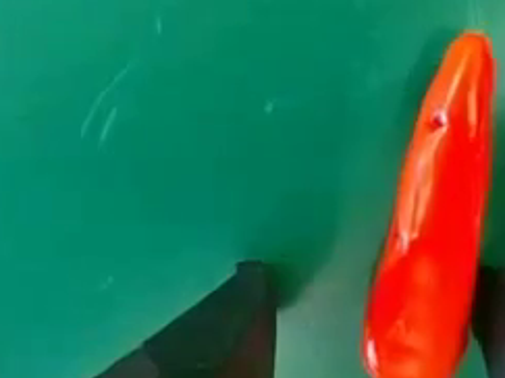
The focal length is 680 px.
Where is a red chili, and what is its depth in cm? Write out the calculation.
Pixel: (418, 318)
Edge pixels: (394, 209), (483, 222)
Apparent span = sqrt((483 - 394)^2 + (222 - 209)^2) = 90 px
Actual span ≈ 1.3 cm
Distance from the camera = focal length * actual span / apparent span = 680 * 1.3 / 90 = 9.8 cm
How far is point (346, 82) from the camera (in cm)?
9.9
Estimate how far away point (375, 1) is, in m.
0.096
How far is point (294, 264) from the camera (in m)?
0.108
